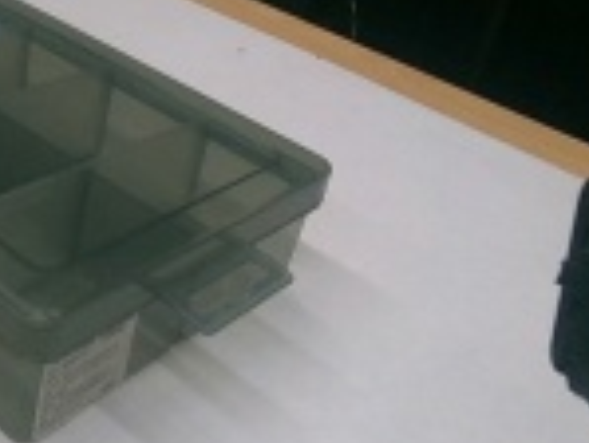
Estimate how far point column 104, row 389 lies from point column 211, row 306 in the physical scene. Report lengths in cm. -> Approx. 3.9cm
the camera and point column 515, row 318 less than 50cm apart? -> Yep
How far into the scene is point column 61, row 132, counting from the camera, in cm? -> Approx. 31.6cm
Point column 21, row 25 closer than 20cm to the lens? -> Nope
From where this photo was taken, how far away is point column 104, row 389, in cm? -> Approx. 23.8cm
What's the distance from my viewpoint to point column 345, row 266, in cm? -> Approx. 33.1cm
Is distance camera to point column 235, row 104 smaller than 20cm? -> Nope
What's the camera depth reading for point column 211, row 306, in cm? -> Approx. 23.3cm
